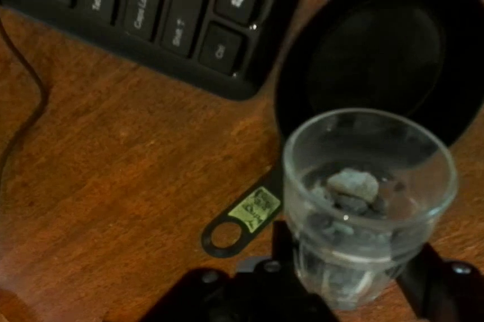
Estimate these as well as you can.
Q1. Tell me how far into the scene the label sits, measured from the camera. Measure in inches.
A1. about 8.3 inches

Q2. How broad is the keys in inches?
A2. about 0.8 inches

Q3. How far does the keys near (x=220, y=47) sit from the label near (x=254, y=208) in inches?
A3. about 3.1 inches

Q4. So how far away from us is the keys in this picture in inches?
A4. about 7.6 inches

